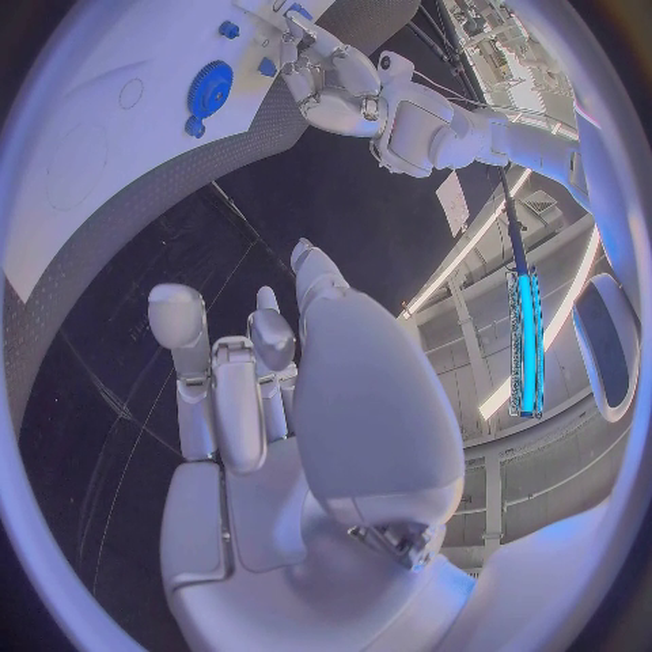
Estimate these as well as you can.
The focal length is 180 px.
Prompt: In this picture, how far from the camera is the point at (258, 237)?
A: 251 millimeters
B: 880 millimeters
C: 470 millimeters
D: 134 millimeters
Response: B

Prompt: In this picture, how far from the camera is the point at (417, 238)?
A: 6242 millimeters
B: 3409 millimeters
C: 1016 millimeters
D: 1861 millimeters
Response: C

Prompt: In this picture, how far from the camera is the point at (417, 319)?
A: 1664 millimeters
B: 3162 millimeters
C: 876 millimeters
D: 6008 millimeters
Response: B

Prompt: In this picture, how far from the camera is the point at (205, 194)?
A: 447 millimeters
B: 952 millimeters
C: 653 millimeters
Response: C

